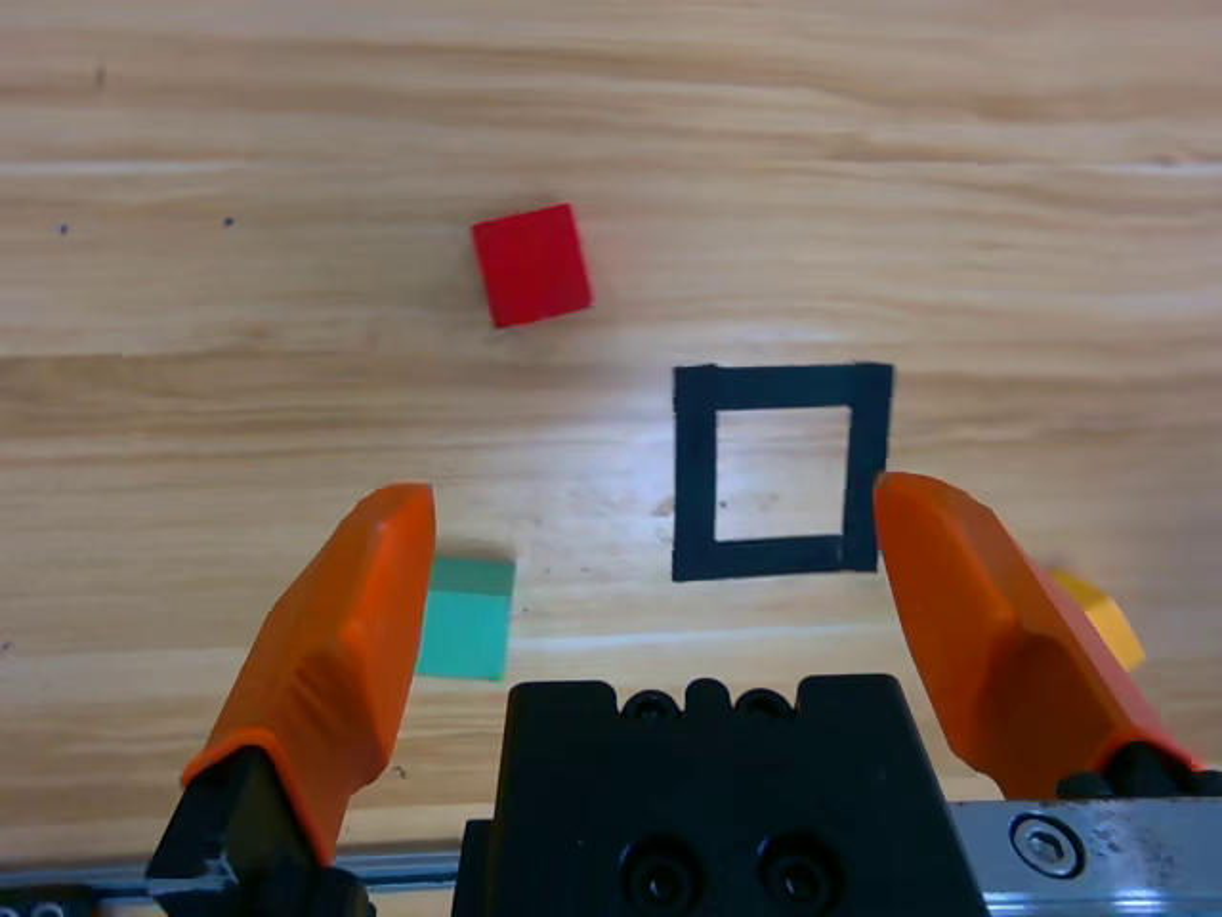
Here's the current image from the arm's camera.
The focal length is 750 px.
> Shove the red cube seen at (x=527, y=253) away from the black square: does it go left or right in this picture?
left
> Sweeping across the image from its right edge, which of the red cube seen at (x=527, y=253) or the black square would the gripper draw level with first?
the black square
